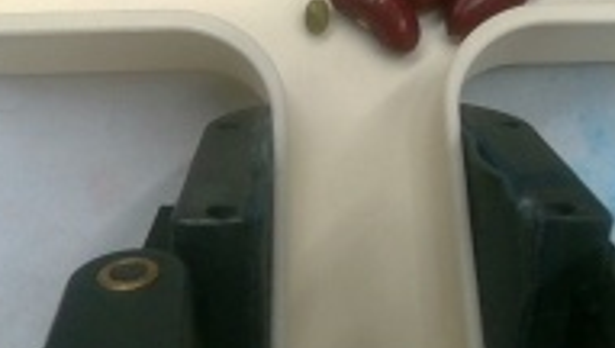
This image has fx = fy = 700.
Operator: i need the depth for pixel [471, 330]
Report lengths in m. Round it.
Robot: approximately 0.09 m
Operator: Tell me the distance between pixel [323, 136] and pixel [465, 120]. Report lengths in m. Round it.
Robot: approximately 0.02 m
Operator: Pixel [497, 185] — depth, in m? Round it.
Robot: approximately 0.08 m
